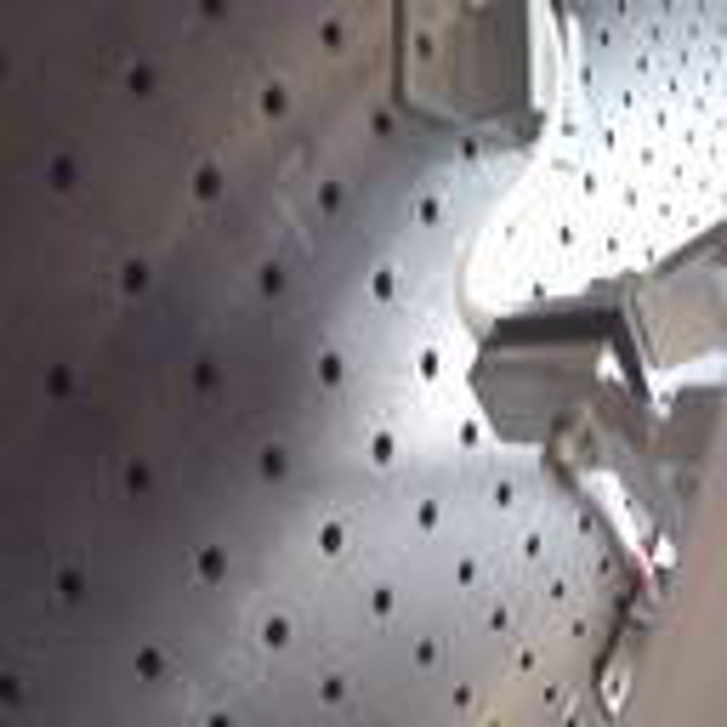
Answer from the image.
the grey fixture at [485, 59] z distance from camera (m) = 0.17
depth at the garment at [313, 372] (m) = No garment in this image.
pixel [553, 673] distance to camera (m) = 0.22
